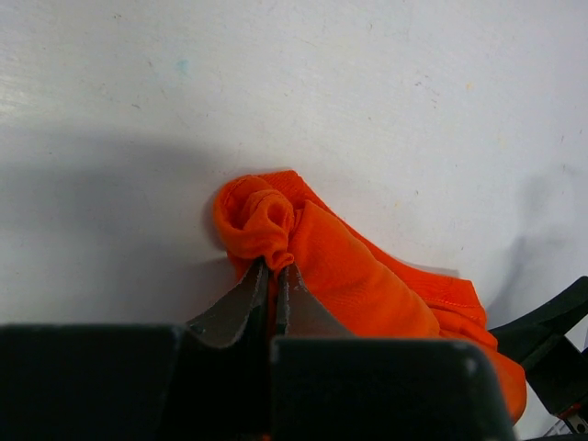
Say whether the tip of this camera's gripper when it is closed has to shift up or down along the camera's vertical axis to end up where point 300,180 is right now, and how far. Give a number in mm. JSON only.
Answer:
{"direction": "up", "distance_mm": 37}

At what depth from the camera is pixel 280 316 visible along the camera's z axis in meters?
0.087

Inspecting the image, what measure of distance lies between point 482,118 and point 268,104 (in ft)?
0.640

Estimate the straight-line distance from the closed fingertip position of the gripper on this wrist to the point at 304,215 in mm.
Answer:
25

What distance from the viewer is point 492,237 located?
0.311 metres

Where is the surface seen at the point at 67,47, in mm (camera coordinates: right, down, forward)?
(-68, -53, 107)

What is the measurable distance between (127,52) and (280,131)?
66 mm

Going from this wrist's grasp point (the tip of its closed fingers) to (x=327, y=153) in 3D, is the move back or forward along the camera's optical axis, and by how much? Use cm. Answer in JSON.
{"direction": "forward", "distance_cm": 2.8}

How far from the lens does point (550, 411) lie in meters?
0.283

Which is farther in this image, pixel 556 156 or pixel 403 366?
pixel 556 156

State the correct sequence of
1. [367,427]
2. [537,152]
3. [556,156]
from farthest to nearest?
1. [556,156]
2. [537,152]
3. [367,427]

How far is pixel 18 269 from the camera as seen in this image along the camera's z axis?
107 mm

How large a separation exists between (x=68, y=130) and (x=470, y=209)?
269mm

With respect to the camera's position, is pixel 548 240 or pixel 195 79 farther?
pixel 548 240

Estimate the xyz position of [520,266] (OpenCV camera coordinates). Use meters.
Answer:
(0.232, 0.045, 0.362)

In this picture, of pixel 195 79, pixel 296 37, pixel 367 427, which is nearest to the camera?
pixel 367 427

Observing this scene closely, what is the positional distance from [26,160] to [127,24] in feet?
0.175

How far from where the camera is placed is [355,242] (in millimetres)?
170

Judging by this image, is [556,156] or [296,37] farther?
[556,156]

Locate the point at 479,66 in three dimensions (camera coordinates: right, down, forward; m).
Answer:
(0.133, -0.112, 0.254)

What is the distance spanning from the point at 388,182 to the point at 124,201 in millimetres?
144

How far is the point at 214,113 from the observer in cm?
13.8

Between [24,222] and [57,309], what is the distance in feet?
0.097

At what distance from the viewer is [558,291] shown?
0.459 m

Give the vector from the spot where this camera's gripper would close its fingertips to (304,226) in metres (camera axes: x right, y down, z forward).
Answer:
(0.011, -0.016, 0.009)

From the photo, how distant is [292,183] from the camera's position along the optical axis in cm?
16.3

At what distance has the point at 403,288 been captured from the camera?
0.611 ft
